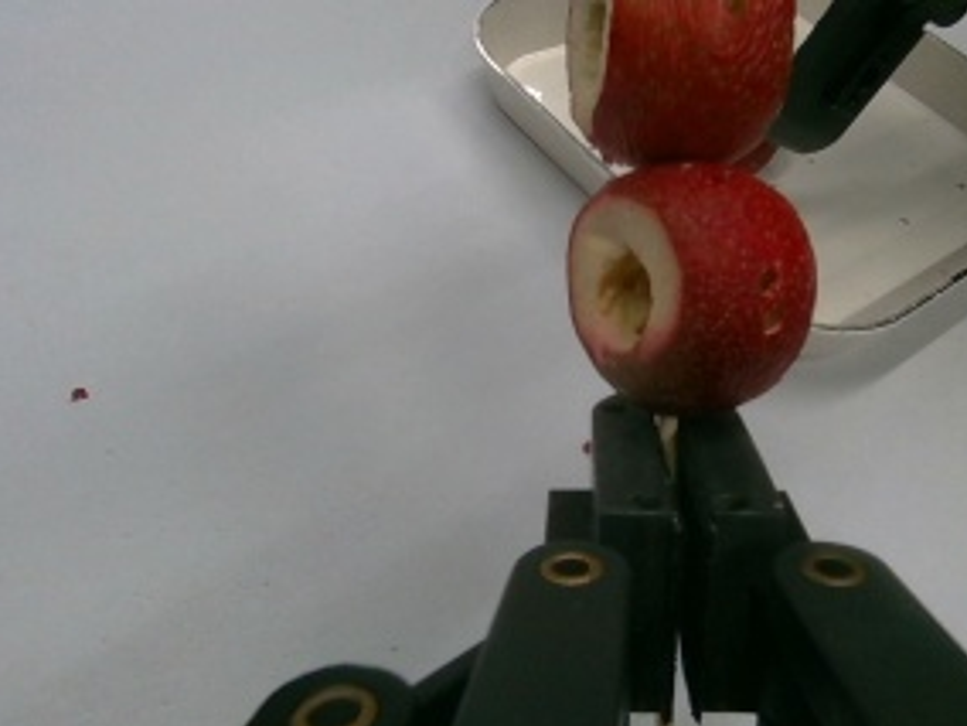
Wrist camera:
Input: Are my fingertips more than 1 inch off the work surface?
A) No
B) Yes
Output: B
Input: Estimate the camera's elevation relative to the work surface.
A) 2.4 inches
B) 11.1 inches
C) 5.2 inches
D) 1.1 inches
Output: C
